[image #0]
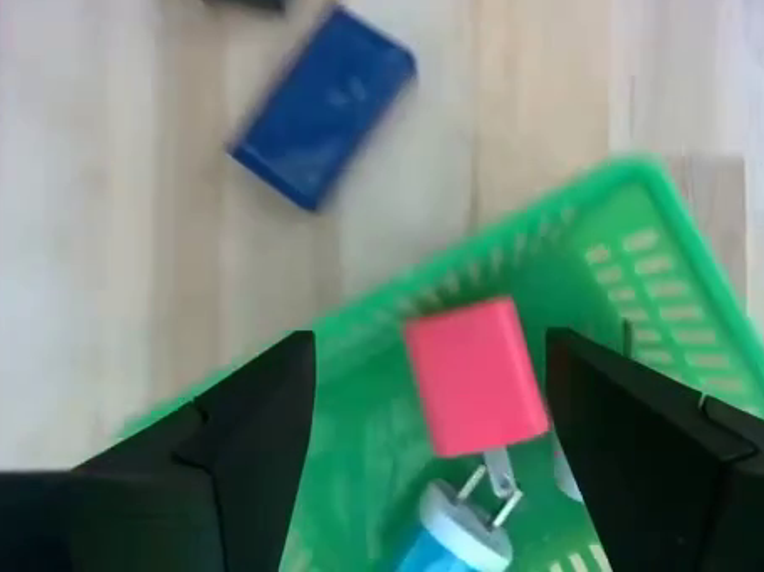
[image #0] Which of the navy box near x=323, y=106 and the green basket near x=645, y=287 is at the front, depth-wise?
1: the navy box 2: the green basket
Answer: 2
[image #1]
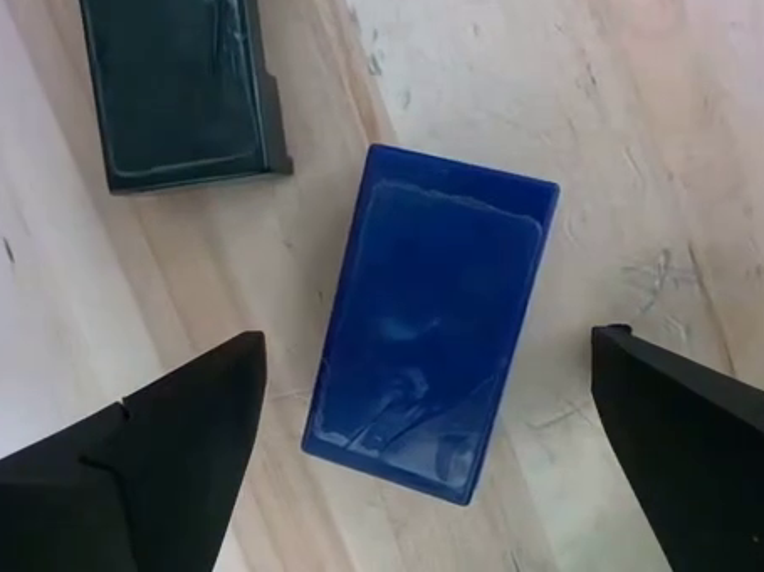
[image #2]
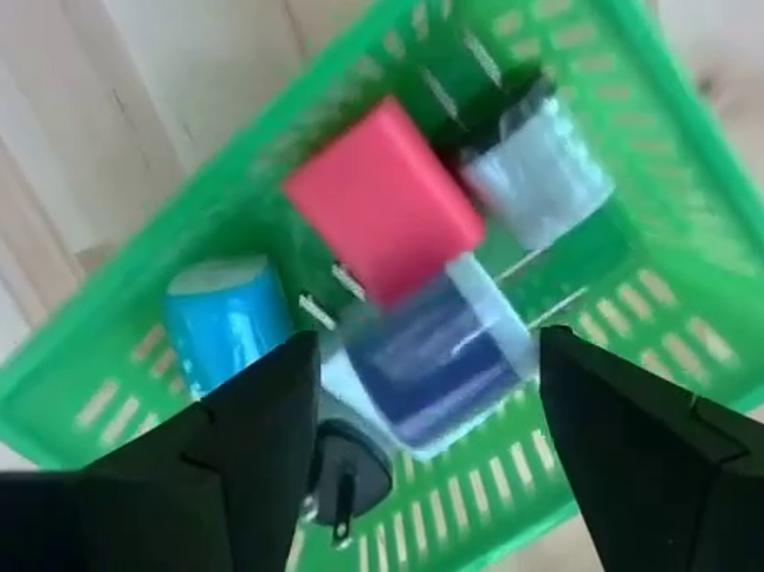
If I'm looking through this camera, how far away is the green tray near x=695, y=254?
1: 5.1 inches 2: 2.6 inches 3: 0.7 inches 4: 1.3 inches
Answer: 1
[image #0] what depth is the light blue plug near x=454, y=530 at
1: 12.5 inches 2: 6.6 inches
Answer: 2
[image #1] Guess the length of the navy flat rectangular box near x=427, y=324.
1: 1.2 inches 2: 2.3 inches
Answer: 2
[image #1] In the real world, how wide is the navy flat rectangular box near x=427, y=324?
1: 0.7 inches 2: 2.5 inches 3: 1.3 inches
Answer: 3
